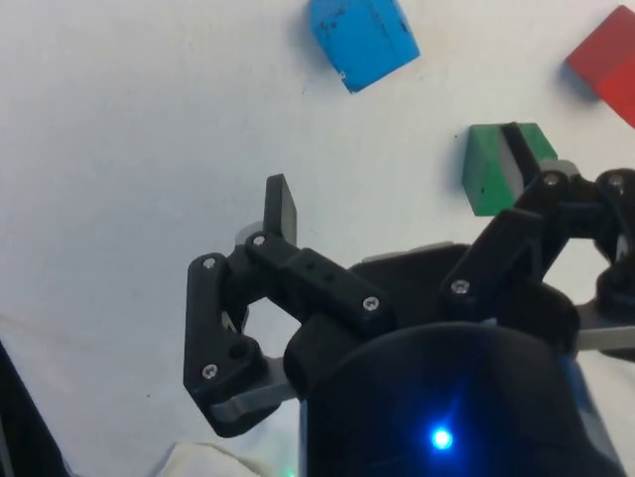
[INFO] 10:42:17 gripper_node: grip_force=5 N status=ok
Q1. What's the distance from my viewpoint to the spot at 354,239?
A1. 519 mm

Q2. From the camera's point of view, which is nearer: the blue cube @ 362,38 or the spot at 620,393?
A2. the blue cube @ 362,38

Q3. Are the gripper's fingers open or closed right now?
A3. Open, spread apart

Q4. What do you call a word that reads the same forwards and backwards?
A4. It's called a palindrome.

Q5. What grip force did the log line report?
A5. 5 N

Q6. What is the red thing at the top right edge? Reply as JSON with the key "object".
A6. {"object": "block"}

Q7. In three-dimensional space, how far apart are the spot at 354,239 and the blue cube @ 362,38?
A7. 200 mm

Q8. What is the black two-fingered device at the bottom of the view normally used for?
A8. It's a robot gripper, used for grasping and moving objects.

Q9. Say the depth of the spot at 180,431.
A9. 689 mm

